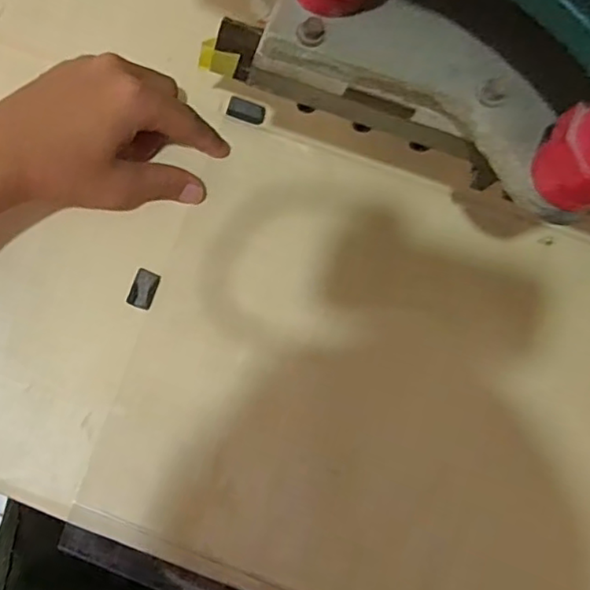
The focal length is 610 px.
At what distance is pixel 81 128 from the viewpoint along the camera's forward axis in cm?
29.7

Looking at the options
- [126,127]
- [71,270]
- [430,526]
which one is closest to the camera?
[126,127]

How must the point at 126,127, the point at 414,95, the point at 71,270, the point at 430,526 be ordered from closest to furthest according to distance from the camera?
the point at 414,95
the point at 126,127
the point at 71,270
the point at 430,526

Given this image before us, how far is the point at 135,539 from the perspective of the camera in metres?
0.339

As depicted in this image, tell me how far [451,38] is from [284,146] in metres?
0.135

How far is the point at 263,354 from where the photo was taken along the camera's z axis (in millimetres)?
364

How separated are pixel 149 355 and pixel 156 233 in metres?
0.076

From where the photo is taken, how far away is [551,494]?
403 millimetres

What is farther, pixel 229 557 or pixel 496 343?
pixel 496 343

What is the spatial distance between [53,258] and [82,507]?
0.147 meters

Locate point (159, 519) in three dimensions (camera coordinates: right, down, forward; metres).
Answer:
(-0.081, 0.129, 0.343)

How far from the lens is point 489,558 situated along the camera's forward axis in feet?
1.287

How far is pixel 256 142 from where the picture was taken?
0.394 metres

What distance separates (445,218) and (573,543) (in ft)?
0.658

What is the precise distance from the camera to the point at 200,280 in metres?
0.366

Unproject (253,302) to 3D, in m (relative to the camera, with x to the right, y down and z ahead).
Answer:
(-0.029, 0.004, 0.369)

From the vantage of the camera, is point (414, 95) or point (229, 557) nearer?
point (414, 95)

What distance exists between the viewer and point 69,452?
1.089 ft

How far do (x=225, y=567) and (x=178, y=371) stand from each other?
4.48 inches

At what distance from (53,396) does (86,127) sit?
0.507ft

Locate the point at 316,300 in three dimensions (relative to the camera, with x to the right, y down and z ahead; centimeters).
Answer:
(0.7, 0.3, 37.5)

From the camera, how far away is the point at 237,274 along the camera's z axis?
1.218 ft

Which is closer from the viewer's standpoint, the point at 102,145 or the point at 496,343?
the point at 102,145
